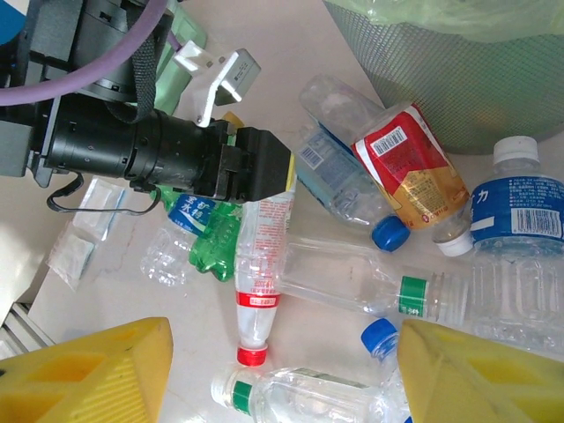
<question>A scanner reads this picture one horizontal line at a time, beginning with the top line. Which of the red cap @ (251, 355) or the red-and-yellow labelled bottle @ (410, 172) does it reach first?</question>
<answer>the red-and-yellow labelled bottle</answer>
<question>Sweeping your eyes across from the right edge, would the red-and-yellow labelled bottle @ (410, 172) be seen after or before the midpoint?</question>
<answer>before</answer>
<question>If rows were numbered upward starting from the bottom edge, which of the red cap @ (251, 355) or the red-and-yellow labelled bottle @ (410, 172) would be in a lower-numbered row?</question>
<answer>the red cap</answer>
